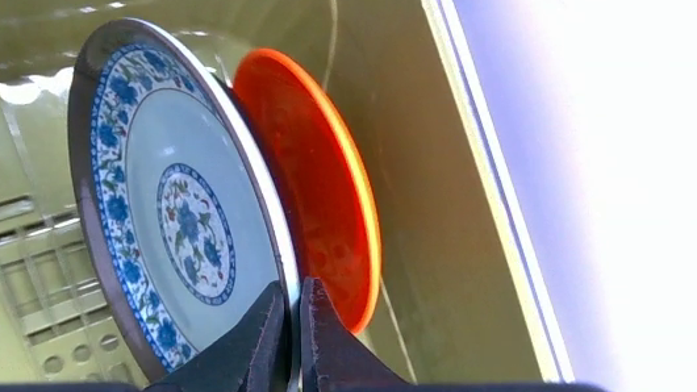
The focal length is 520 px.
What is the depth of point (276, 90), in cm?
23.5
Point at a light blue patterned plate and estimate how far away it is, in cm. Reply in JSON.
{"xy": [175, 190], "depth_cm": 19.3}
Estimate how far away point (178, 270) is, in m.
0.208
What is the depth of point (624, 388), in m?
0.433
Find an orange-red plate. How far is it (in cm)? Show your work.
Pixel: (304, 140)
Edge pixels: (270, 50), (369, 320)
Size in pixels = √((369 - 270)² + (320 - 50)²) = 288 px
True size ≈ 12.7 cm
Depth = focal length × true size / size in pixels = 520 × 12.7 / 288 = 22.9 cm
